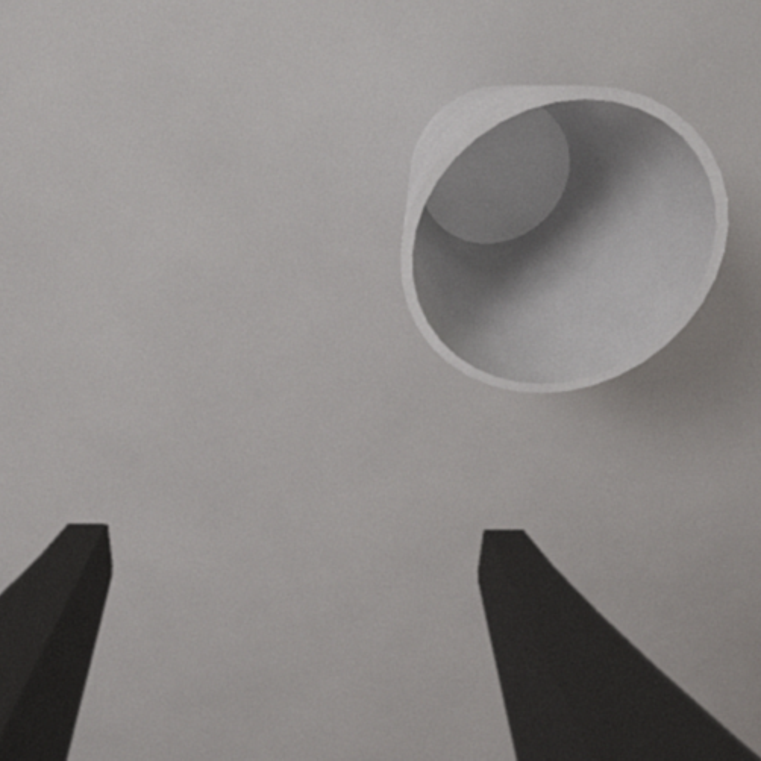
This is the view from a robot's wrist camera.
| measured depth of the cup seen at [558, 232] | 28.0 cm |
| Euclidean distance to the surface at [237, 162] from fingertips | 18.7 cm |
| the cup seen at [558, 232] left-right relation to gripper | right |
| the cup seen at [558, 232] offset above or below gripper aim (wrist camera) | 0.5 cm up |
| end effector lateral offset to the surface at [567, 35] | 9.1 cm to the right |
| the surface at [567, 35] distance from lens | 26.5 cm |
